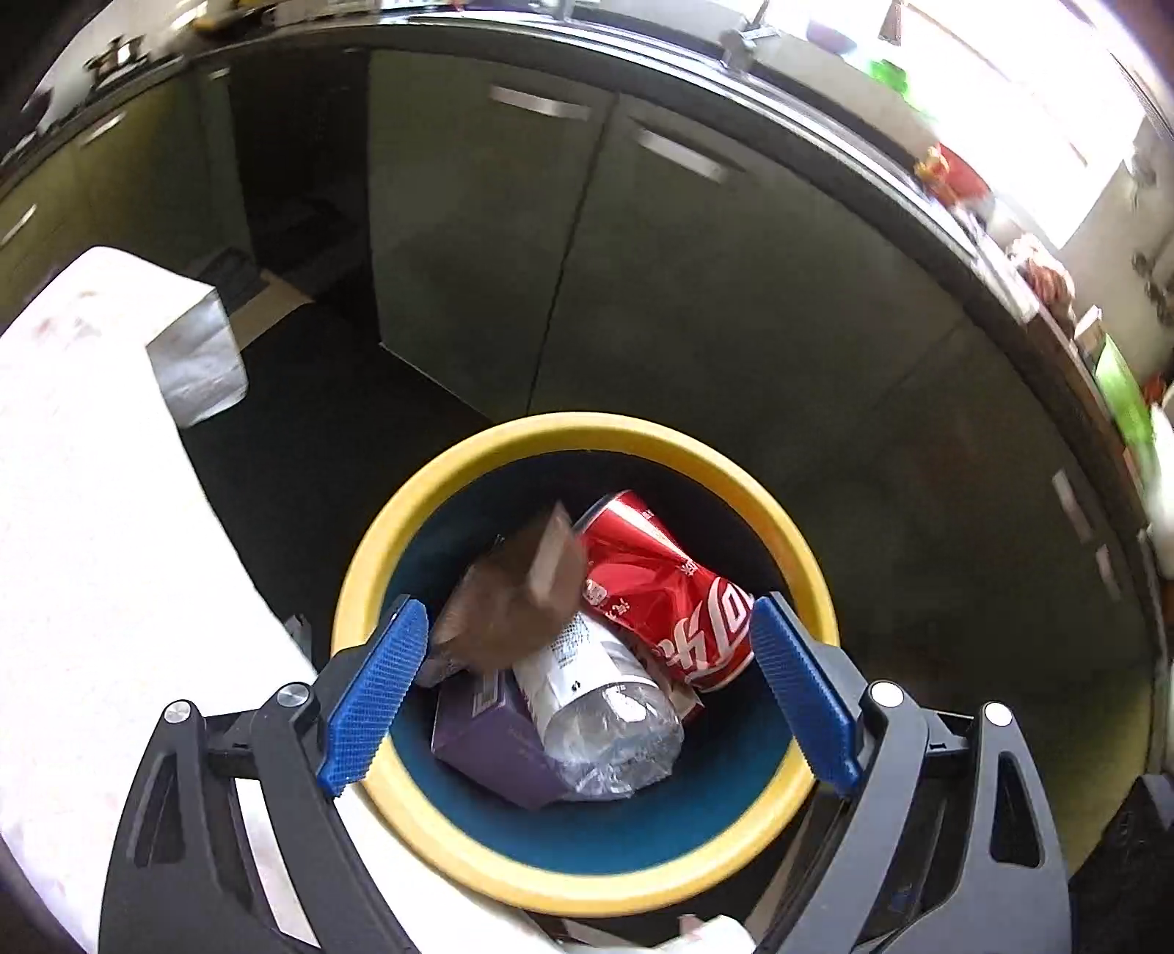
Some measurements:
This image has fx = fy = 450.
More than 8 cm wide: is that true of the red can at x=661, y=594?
No.
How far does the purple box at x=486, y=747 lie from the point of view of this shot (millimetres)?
183 mm.
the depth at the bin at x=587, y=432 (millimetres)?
225 mm.
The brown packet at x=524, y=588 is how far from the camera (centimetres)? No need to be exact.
18 cm.
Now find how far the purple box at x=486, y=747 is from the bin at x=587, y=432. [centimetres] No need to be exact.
16 cm.
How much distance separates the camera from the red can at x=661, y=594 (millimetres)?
211 mm.
